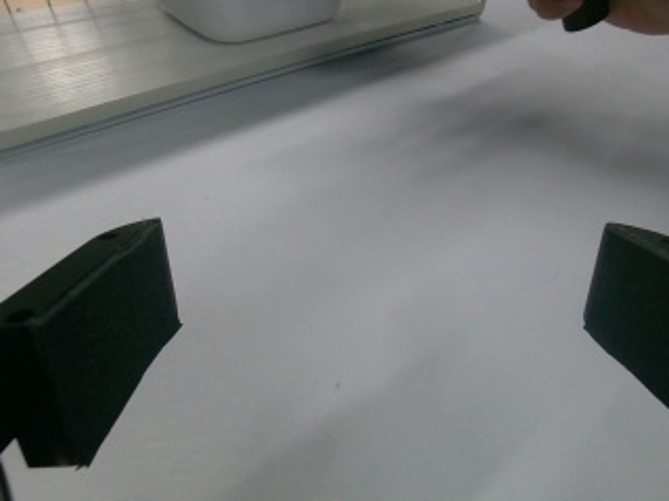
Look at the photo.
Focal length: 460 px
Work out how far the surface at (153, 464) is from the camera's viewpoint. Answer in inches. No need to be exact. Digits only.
5

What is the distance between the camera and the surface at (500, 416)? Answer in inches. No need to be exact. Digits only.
6

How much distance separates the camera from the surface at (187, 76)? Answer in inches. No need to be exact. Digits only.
11

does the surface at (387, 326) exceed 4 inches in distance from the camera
Yes.

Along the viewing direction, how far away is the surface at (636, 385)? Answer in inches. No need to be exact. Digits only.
6

